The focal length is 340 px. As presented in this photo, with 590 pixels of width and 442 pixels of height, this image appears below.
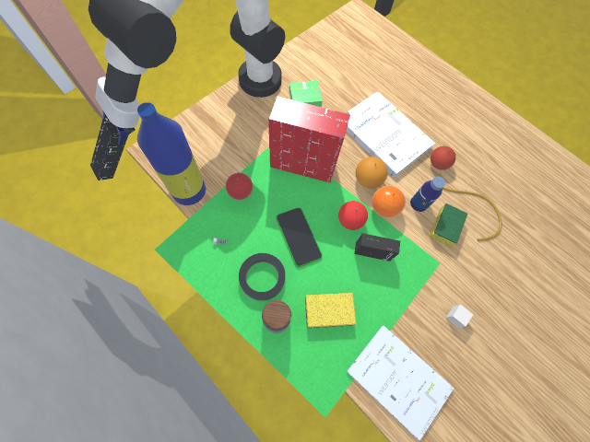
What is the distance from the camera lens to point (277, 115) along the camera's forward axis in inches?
29.08

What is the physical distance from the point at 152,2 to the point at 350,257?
64.3 centimetres

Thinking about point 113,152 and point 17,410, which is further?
point 113,152

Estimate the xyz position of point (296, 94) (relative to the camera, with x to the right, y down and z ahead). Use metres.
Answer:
(0.004, -0.362, 0.984)

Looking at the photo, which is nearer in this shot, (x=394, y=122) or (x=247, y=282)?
(x=247, y=282)

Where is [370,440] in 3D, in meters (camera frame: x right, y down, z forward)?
(0.309, 0.903, 1.414)

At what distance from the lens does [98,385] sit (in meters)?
0.62

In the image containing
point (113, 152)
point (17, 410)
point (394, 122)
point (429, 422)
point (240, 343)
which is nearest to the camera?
point (17, 410)

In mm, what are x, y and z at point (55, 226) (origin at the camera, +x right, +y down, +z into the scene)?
(-1168, 25, 1680)

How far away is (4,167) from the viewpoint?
178.1 cm

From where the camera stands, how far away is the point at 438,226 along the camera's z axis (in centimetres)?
84.5

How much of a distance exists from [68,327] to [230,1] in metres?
2.34

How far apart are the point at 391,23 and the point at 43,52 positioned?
5.579 ft

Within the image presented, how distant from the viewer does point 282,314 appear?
691mm

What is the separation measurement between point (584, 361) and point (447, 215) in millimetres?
437

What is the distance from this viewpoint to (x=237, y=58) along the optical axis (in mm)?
2130

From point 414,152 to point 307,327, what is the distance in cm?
54.5

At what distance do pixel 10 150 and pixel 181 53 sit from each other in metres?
1.08

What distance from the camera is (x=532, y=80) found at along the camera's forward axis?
2.19 meters

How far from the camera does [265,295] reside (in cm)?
77.3

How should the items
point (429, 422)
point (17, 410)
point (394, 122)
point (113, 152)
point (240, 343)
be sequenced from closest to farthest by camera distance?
point (17, 410)
point (429, 422)
point (113, 152)
point (394, 122)
point (240, 343)

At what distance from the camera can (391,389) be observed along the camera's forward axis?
0.73 meters

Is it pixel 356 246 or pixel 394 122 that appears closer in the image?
pixel 356 246
